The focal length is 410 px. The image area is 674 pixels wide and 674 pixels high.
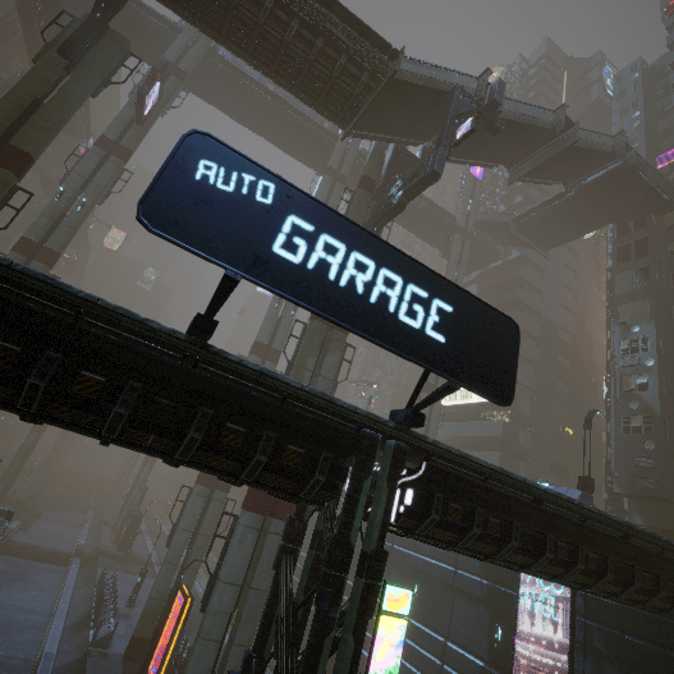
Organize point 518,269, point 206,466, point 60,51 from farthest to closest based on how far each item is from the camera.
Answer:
point 518,269
point 60,51
point 206,466

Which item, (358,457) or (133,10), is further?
(133,10)

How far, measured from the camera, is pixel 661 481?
25.5 m

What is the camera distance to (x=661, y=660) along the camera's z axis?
14105mm

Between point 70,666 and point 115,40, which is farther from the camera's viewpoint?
point 70,666

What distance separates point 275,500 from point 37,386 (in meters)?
13.2

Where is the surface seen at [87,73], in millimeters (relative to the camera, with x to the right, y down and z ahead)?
(-11301, -12026, 18156)

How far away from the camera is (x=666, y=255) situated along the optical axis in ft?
105

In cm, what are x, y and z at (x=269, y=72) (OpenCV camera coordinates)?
(-336, -1328, 1965)

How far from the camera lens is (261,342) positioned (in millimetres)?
30436

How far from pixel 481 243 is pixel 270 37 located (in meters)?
34.8

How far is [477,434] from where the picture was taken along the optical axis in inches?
1617

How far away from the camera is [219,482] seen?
27.3 meters

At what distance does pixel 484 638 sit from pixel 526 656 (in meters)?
2.34

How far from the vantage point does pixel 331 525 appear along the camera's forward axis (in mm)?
9840

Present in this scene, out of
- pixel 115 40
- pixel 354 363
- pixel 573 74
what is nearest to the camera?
pixel 115 40

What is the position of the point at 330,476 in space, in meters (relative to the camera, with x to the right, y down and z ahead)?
(-0.11, 2.92, 8.94)

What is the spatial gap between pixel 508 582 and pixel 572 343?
116 feet

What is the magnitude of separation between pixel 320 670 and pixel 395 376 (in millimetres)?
59932

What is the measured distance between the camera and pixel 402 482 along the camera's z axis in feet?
33.8

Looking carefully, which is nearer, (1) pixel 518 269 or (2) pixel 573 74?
(1) pixel 518 269

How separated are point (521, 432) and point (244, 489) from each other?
3807 centimetres

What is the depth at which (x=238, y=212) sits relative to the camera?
6532 mm
